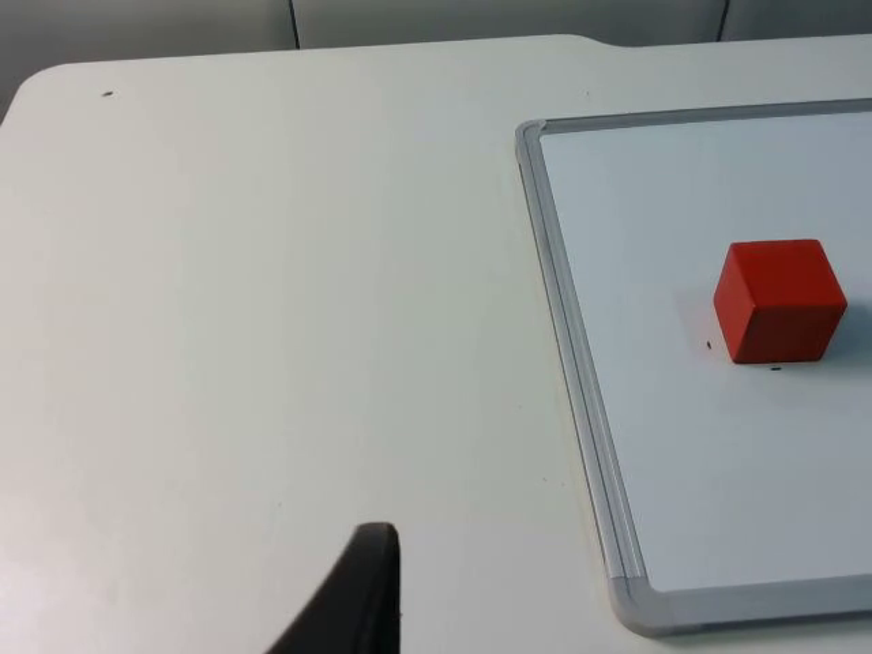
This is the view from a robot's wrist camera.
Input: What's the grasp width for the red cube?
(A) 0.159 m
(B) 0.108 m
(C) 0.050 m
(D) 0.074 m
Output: D
